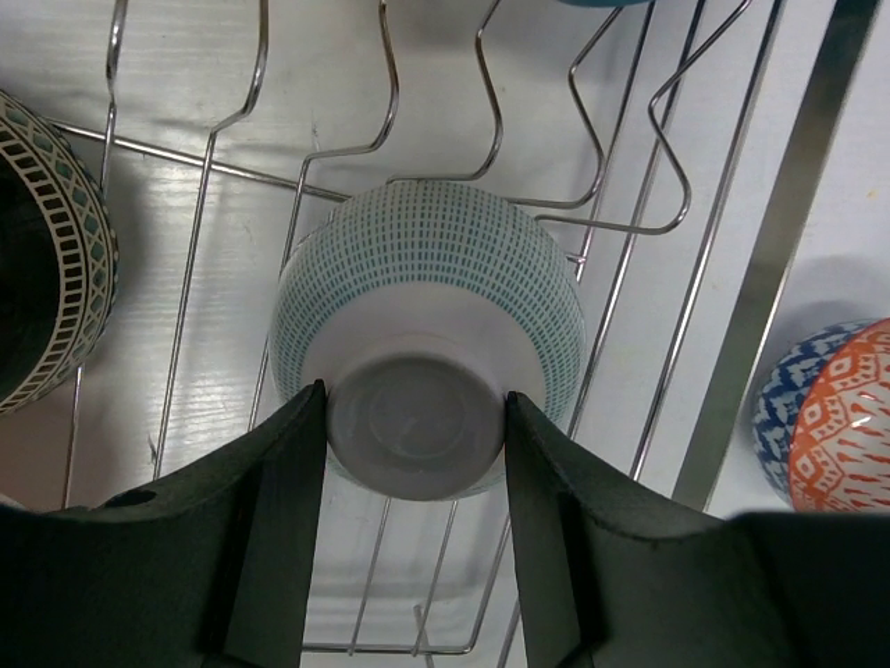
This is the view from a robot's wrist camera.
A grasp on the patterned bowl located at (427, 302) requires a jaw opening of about 8.3 cm.
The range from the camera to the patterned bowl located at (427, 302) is 14.3 cm.
